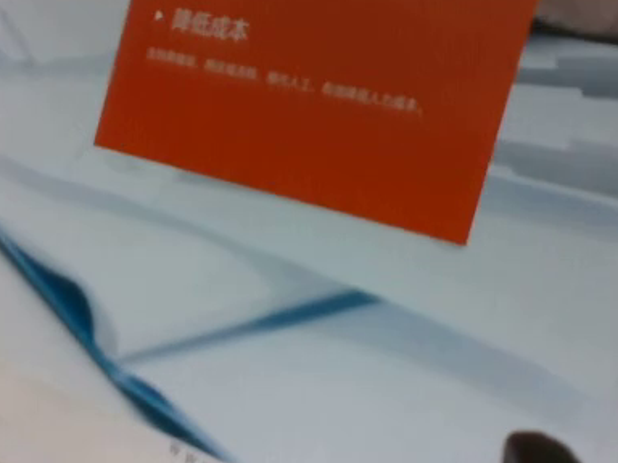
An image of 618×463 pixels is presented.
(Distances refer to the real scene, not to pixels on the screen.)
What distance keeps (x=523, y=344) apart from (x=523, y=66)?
6.0 centimetres

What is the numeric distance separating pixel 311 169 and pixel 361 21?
0.123ft

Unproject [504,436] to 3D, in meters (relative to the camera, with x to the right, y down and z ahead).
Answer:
(0.041, 0.044, 0.208)

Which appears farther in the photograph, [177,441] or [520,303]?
[177,441]

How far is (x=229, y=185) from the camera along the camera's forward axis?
251 mm

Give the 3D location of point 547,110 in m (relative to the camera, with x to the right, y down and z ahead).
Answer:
(0.051, -0.026, 0.211)

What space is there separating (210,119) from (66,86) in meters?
0.053

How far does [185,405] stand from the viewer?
0.248 metres

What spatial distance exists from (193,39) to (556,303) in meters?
0.120

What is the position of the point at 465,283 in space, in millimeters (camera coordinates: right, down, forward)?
(35, 12, 215)

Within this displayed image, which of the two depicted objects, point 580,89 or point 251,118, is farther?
point 251,118

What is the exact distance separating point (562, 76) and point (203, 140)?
95 millimetres

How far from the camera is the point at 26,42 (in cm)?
29.2

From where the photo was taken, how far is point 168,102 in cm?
26.4

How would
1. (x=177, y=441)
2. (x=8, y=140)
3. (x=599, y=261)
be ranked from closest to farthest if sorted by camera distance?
(x=599, y=261) < (x=177, y=441) < (x=8, y=140)

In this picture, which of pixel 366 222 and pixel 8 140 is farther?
pixel 8 140

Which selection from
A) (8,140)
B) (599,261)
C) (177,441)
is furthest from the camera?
(8,140)

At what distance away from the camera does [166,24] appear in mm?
267

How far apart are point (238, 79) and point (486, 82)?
2.67 inches

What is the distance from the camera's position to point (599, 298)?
0.201m

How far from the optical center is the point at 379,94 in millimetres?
232

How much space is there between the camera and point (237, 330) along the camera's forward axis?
0.804ft

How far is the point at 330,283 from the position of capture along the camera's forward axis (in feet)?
0.762
